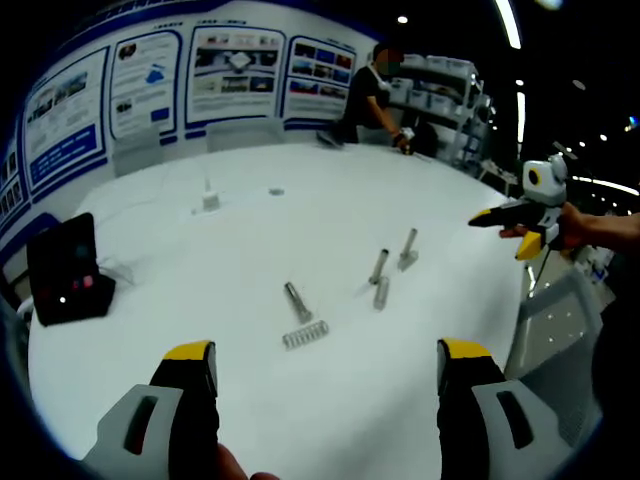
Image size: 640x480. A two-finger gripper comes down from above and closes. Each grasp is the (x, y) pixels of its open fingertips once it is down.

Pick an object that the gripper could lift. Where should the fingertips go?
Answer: [[400, 236], [419, 251]]

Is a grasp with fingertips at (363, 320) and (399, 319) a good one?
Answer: No

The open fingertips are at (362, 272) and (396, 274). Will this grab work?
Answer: Yes

